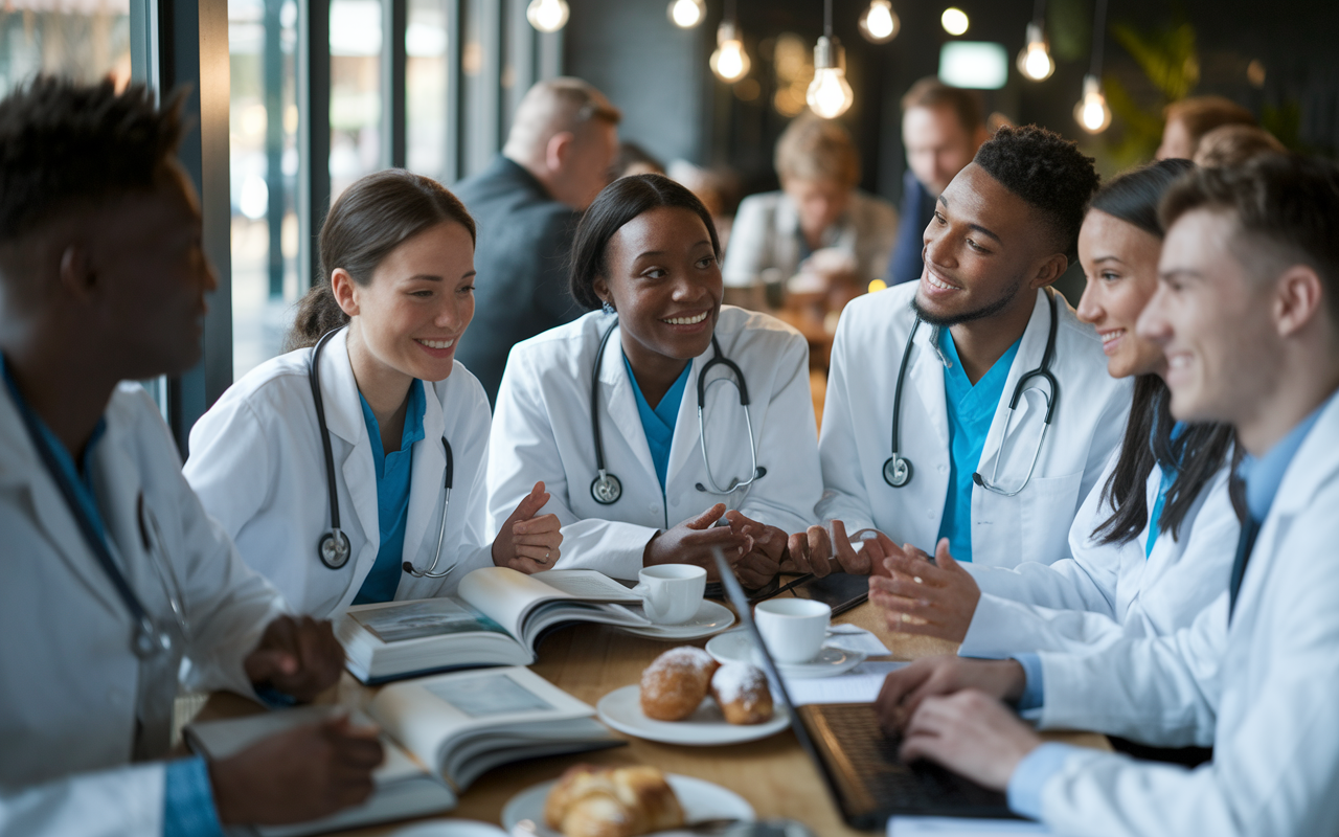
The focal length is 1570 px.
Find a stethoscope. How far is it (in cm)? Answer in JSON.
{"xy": [336, 537], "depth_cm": 202.4}
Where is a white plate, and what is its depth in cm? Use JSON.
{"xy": [687, 727], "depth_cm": 162.0}
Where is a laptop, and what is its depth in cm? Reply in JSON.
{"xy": [866, 751], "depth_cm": 157.5}
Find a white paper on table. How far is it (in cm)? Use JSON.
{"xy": [841, 684], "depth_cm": 174.3}
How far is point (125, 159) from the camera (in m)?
1.514
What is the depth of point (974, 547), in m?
2.427
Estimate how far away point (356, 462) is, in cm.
207.1
